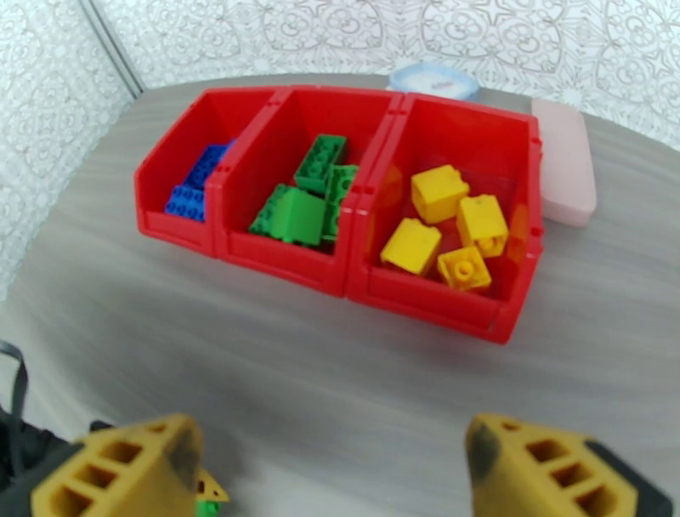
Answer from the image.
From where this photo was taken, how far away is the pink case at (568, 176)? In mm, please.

about 267 mm

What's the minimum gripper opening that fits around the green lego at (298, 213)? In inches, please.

about 1.6 in

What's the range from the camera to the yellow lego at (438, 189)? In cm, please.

about 27.8 cm

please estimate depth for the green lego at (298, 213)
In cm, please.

about 27.7 cm

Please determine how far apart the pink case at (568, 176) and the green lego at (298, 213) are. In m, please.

about 0.247 m

